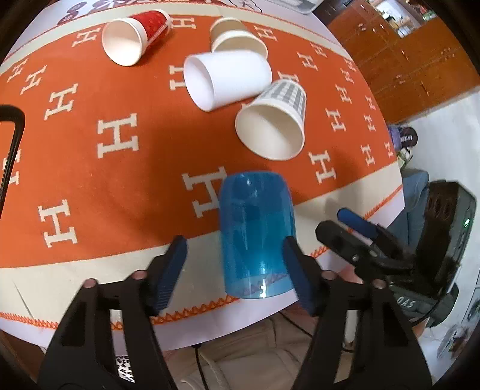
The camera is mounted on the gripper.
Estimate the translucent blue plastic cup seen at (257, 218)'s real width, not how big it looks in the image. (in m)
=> Just about 0.060 m.
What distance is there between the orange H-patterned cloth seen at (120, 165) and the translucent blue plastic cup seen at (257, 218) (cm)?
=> That's roughly 13.9 cm.
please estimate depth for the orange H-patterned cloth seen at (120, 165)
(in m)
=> The camera is 0.156 m from the orange H-patterned cloth seen at (120, 165).
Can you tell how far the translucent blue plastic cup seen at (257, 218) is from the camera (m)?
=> It's about 0.135 m away.
